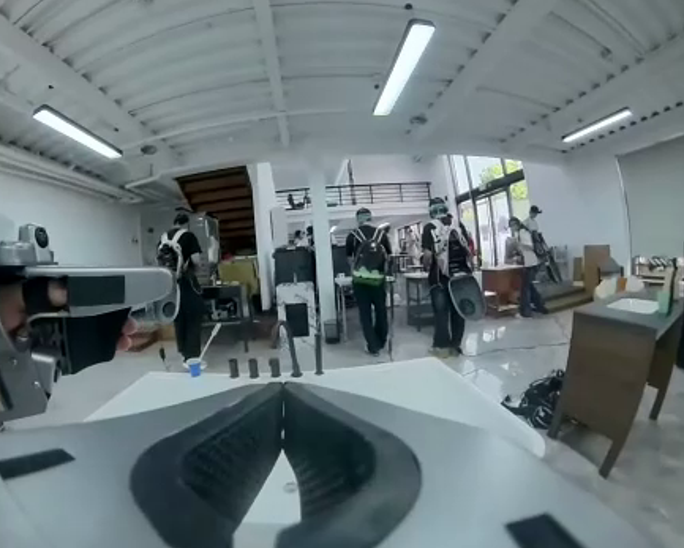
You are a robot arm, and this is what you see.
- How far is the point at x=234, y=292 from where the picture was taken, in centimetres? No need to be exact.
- Roughly 276 centimetres from the viewpoint.
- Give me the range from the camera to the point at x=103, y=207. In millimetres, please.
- Maybe 2630 millimetres.
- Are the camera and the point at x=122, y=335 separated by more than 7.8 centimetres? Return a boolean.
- True
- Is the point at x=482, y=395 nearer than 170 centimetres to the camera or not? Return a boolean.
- True
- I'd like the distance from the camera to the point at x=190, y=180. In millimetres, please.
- That's 3320 millimetres.
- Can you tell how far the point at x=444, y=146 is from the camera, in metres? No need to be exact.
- Approximately 3.47 metres.
